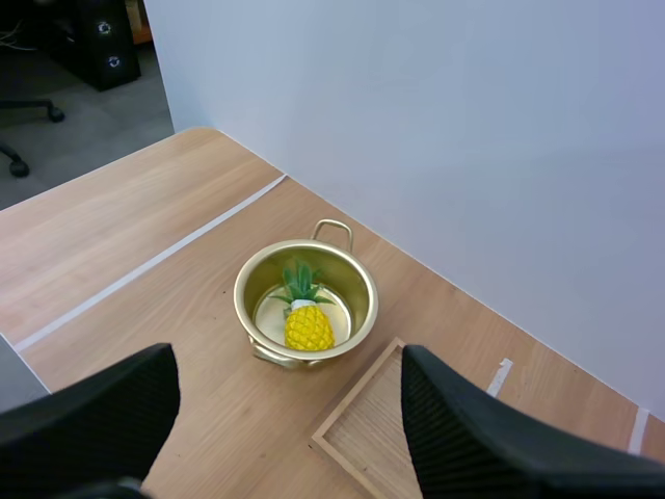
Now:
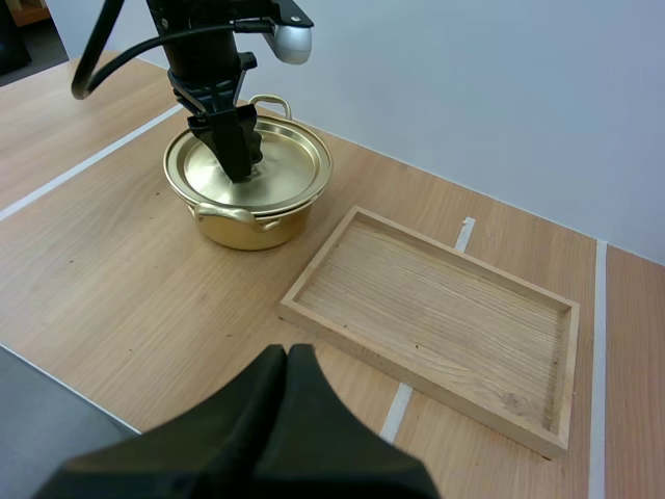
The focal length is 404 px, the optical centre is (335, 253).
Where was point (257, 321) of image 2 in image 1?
[288, 445]
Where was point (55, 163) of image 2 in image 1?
[145, 247]
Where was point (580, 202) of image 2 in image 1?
[624, 368]
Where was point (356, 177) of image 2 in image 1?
[405, 296]
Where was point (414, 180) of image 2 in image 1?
[460, 306]
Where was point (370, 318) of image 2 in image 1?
[390, 463]
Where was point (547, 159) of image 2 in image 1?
[595, 323]
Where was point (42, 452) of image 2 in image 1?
hidden
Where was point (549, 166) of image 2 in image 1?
[596, 330]
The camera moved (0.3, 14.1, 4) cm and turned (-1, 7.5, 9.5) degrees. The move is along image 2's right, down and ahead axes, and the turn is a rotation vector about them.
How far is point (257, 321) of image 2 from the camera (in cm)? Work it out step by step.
Match in image 1: (288, 445)
Lens distortion: small
With the camera's turn undone = (288, 445) rotated by (1, -7.5, -9.5) degrees = (267, 450)
Disparity in y = 450 - 321 = 129 px
Pixels from centre = 450 - 253 = 197 px
Depth = (focal length * move down - pixels from centre * move ahead) / disparity = (404 * 14.1 - 197 * 4) / 129 = (5696.4 - 788) / 129 = 4908.4 / 129 = 38.0 cm
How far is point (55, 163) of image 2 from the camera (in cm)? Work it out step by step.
Match in image 1: (145, 247)
Lens distortion: small
With the camera's turn undone = (145, 247) rotated by (1, -7.5, -9.5) degrees = (77, 278)
Disparity in y = 278 - 163 = 115 px
Pixels from centre = 278 - 253 = 25 px
Depth = (focal length * move down - pixels from centre * move ahead) / disparity = (404 * 14.1 - 25 * 4) / 115 = (5696.4 - 100) / 115 = 5596.4 / 115 = 48.7 cm
